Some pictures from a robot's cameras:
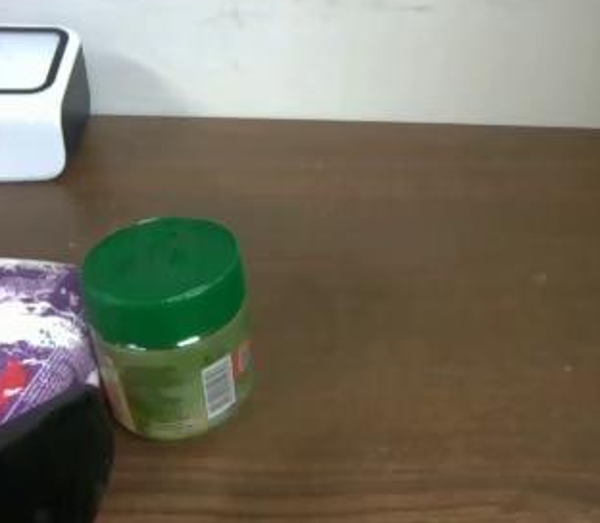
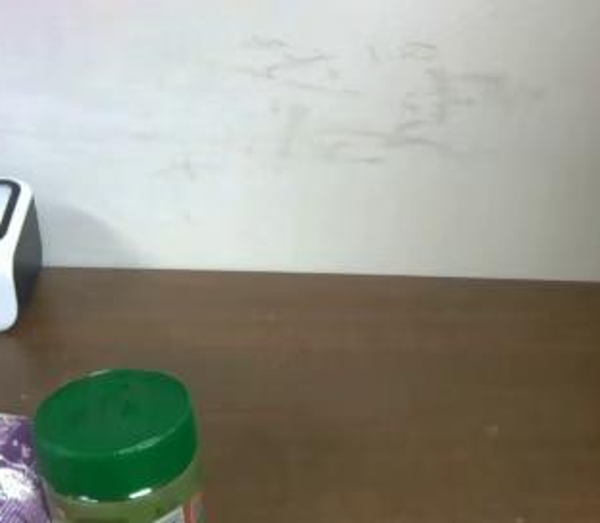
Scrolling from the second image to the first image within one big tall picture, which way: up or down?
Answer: Down
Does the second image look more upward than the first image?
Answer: Yes
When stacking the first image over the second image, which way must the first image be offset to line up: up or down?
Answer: Down
